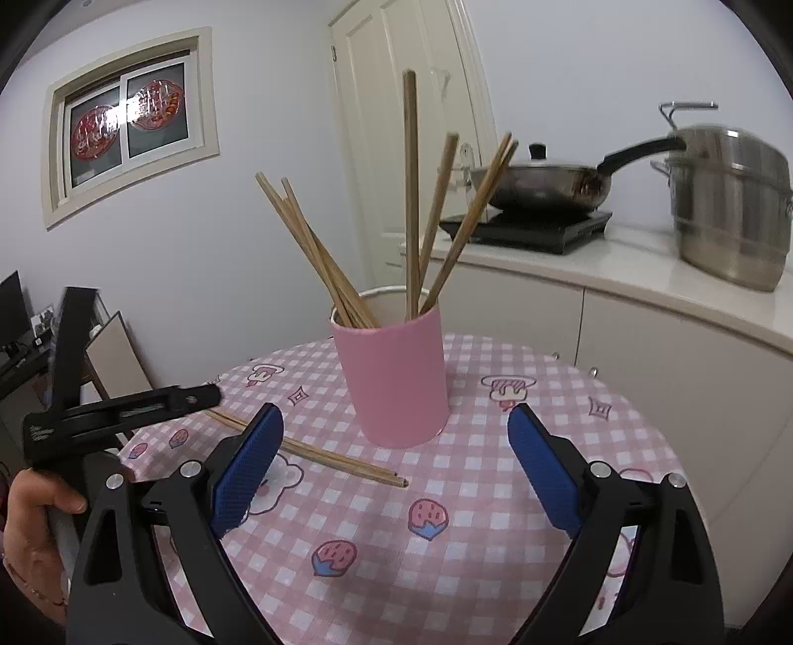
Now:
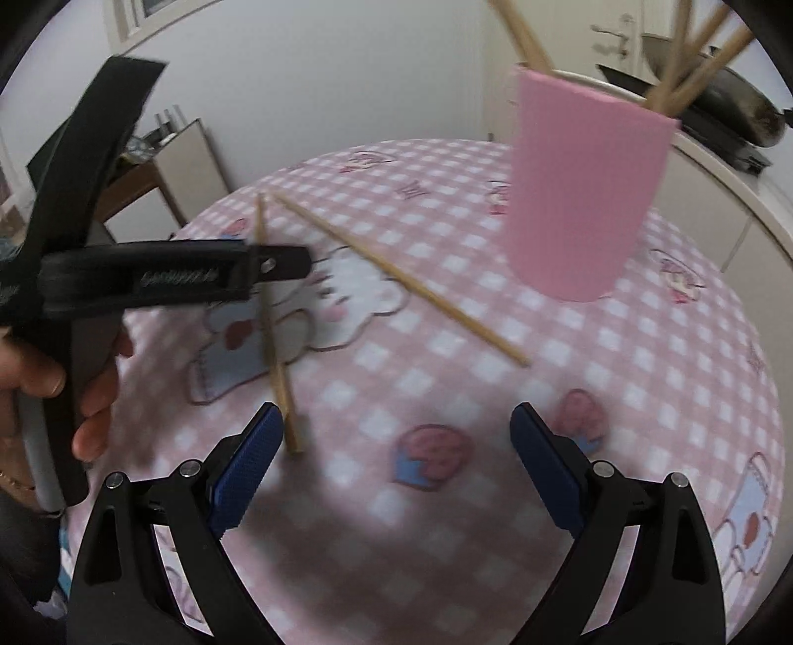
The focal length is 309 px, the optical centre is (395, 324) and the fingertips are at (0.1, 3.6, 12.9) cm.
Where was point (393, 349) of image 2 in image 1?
[299, 506]
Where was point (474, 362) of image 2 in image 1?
[350, 502]
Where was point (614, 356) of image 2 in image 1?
[448, 471]
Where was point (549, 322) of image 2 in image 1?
[397, 466]
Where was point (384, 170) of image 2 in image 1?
[277, 381]
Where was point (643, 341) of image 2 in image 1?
[472, 452]
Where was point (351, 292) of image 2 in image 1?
[268, 477]
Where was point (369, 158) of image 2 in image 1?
[265, 370]
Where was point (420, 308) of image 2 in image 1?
[312, 479]
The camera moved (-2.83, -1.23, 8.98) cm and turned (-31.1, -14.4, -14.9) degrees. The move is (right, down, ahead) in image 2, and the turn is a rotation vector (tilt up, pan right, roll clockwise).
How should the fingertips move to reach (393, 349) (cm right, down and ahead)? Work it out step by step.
Same point in image 1: (299, 506)
Lens distortion: too large to triangulate
Estimated depth ≈ 13.4 cm
Right of the camera = (x - centre x) · depth / focal length = (393 - 395) · 13.4 / 309 = -0.1 cm
Down from the camera = (y - centre y) · depth / focal length = (349 - 324) · 13.4 / 309 = 1.1 cm
From the fingertips = (right, down, depth) - fingertips = (-0.1, 1.1, 13.4) - (0.1, 3.6, 12.9) = (-0.2, -2.5, 0.5) cm
Between the fingers? no
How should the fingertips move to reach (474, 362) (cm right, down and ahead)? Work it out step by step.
Same point in image 1: (350, 502)
Lens distortion: too large to triangulate
Estimated depth ≈ 12.6 cm
Right of the camera = (x - centre x) · depth / focal length = (474 - 395) · 12.6 / 309 = 3.2 cm
Down from the camera = (y - centre y) · depth / focal length = (362 - 324) · 12.6 / 309 = 1.5 cm
From the fingertips = (right, down, depth) - fingertips = (3.2, 1.5, 12.6) - (0.1, 3.6, 12.9) = (3.1, -2.1, -0.3) cm
Between the fingers? no
